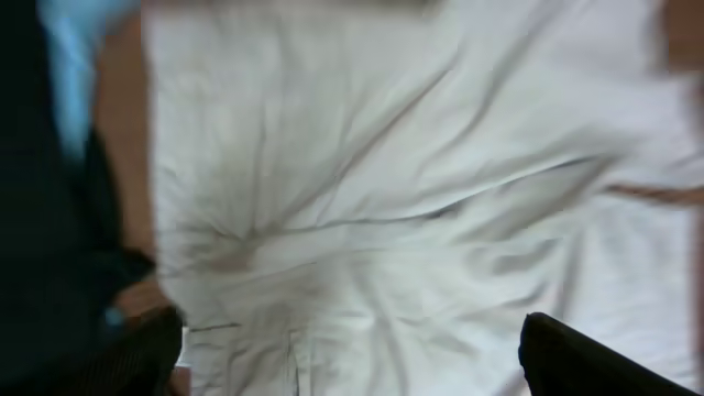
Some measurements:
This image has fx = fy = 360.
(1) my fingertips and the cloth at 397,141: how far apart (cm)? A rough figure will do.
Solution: 26
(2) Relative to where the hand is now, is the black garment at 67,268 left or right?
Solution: left
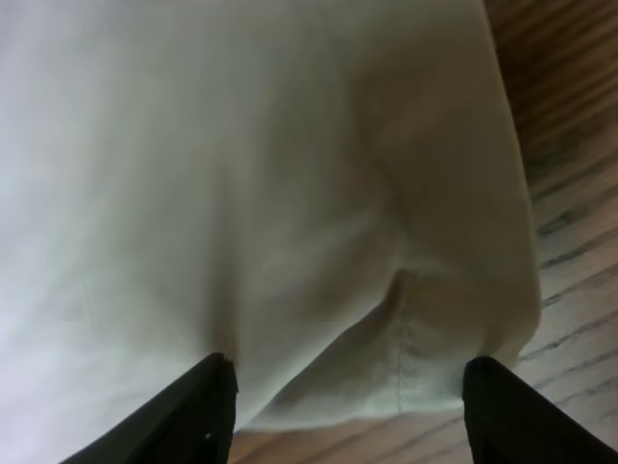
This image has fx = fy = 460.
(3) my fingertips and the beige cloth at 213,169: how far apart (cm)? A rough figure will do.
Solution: 5
